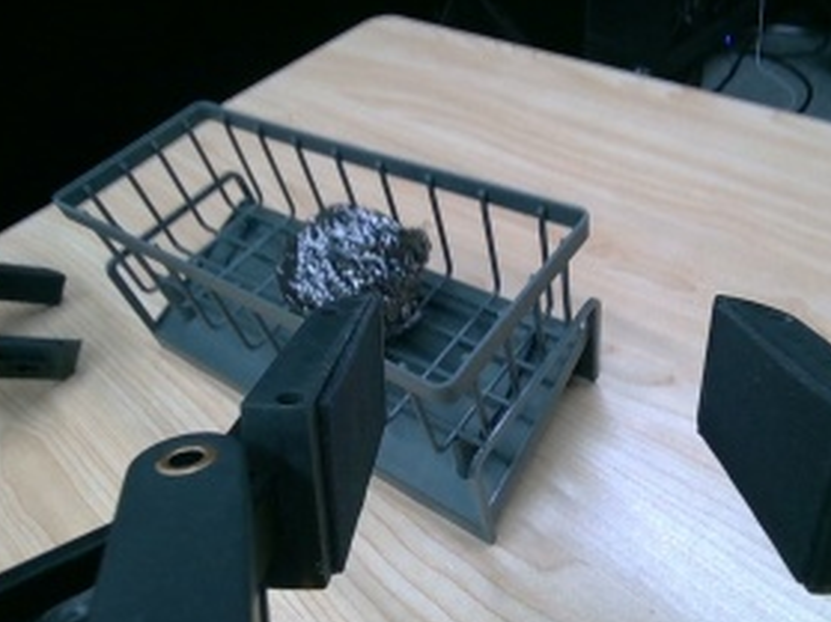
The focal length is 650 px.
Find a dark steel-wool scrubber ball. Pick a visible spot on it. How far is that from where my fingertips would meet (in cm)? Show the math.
Where the fingertips would meet: at (541, 358), depth ≈ 11.2 cm
Dark steel-wool scrubber ball: at (352, 254), depth ≈ 24.9 cm
Ahead = object depth − fingertip depth = 24.9 − 11.2 = 13.7 cm
Right of the fingertips ≈ -6.2 cm
Down from the fingertips ≈ -3.2 cm
Distance = √(ahead² + right² + down²) = √(13.7² + (-6.2)² + (-3.2)²) = 15.4 cm
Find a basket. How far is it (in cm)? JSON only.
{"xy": [463, 376], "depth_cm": 19.2}
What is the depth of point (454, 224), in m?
0.403
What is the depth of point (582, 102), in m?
0.477
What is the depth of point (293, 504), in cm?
7.1
